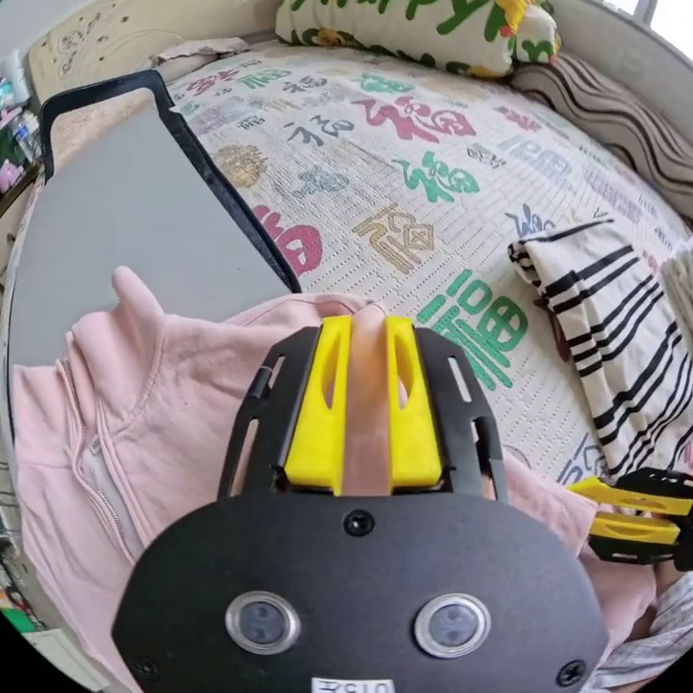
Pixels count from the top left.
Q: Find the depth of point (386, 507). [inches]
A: approximately 2.1 in
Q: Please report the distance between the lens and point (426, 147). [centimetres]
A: approximately 31.7 cm
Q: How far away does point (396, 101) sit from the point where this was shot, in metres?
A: approximately 0.382 m
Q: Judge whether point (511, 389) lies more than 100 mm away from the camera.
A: yes
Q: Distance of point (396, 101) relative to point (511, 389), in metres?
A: approximately 0.551 m
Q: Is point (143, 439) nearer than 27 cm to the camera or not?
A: yes
